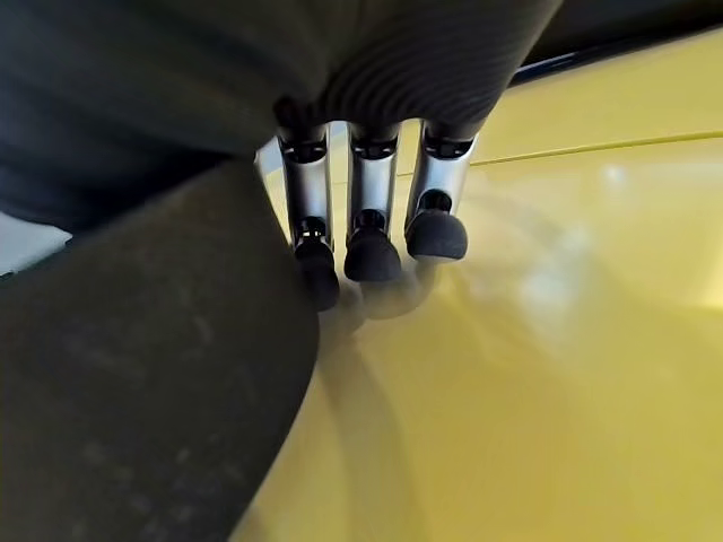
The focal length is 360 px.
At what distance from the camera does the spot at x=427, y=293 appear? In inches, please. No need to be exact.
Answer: 5 in.
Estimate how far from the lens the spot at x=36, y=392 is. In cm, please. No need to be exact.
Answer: It's 4 cm away.
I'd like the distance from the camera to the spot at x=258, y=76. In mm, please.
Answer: The camera is 51 mm from the spot at x=258, y=76.
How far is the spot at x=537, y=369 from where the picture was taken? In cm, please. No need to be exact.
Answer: 10 cm from the camera.
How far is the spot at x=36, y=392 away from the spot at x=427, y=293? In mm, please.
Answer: My estimate is 113 mm.
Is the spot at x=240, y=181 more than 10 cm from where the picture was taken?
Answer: No
